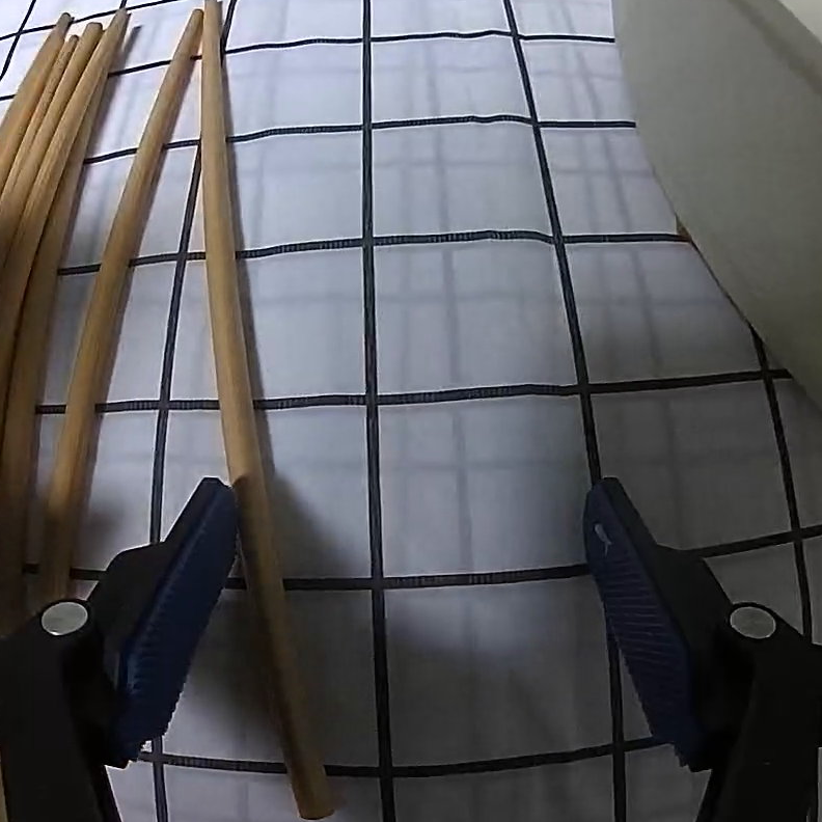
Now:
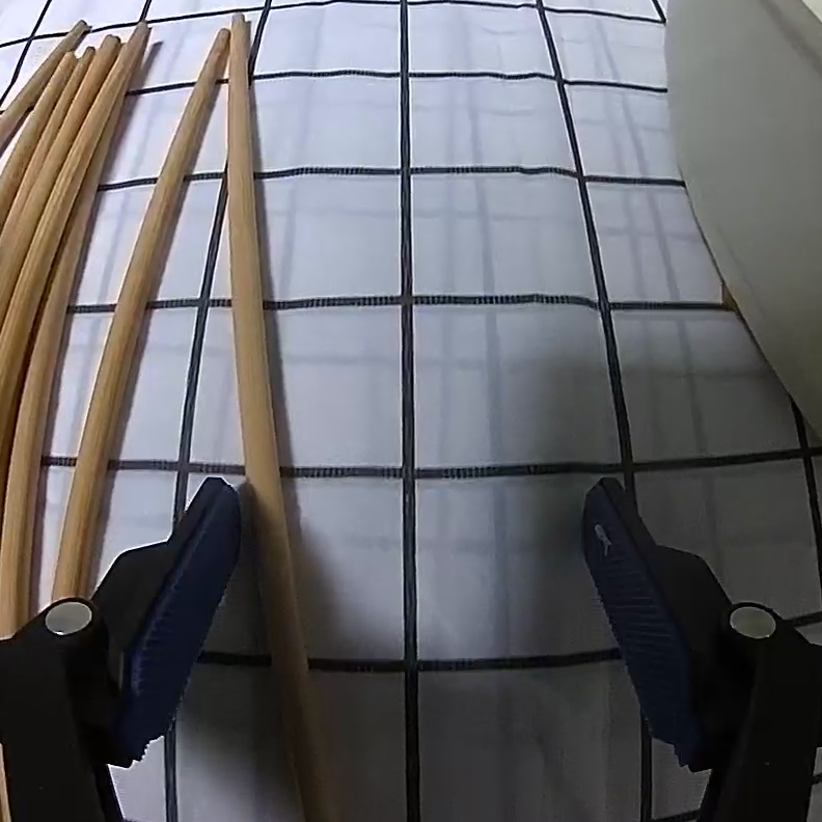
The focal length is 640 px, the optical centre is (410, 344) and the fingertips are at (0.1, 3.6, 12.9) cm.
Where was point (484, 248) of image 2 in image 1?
[441, 192]
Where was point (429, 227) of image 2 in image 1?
[389, 176]
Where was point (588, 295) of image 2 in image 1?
[543, 230]
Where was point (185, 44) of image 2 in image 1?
[162, 26]
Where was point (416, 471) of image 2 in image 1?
[379, 398]
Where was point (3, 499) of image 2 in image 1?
[0, 451]
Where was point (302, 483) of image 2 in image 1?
[272, 414]
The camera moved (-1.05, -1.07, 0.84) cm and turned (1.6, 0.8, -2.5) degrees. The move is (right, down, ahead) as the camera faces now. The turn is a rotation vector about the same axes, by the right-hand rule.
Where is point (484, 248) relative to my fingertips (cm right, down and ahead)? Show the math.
Match in image 1: (441, 192)
Lens distortion: small
Without the rotation = (441, 192) rotated by (-1.6, -0.8, 2.5) degrees = (438, 212)
Parallax in x = 438 - 484 = -46 px
Pixels from centre = 438 - 410 = 28 px
Depth = (focal length * move right - pixels from centre * move ahead) / parallax = (640 * (-1.05) - 28 * 0.84) / (-46) = (-672 - 23.52) / (-46) = -695.52 / (-46) = 15.1 cm
Right of the camera = (x - centre x) * depth / focal length = (484 - 410) * 15.1 / 640 = 1.7 cm
Down from the camera = (y - centre y) * depth / focal length = (248 - 344) * 15.1 / 640 = -2.3 cm
Offset = (right, down, depth) - fingertips = (1.7, -2.3, 15.1) - (0.1, 3.6, 12.9) = (1.6, -5.9, 2.2) cm
Would closing now pinch that exact spot? no
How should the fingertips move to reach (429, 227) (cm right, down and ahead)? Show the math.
Match in image 1: (389, 176)
Lens distortion: small
Without the rotation = (389, 176) rotated by (-1.6, -0.8, 2.5) degrees = (387, 194)
Parallax in x = 387 - 429 = -42 px
Pixels from centre = 387 - 410 = -23 px
Depth = (focal length * move right - pixels from centre * move ahead) / parallax = (640 * (-1.05) - (-23) * 0.84) / (-42) = (-672 - (-19.32)) / (-42) = -652.68 / (-42) = 15.5 cm
Right of the camera = (x - centre x) * depth / focal length = (429 - 410) * 15.5 / 640 = 0.5 cm
Down from the camera = (y - centre y) * depth / focal length = (227 - 344) * 15.5 / 640 = -2.8 cm
Offset = (right, down, depth) - fingertips = (0.5, -2.8, 15.5) - (0.1, 3.6, 12.9) = (0.4, -6.4, 2.6) cm
Would closing now pinch that exact spot? no
